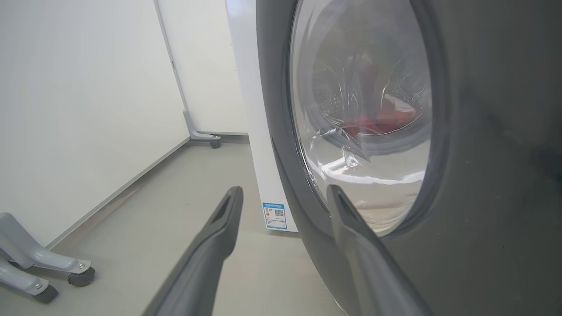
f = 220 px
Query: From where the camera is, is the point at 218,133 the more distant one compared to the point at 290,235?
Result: yep
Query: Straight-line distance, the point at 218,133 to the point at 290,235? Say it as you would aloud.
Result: seven hundred twenty-four millimetres
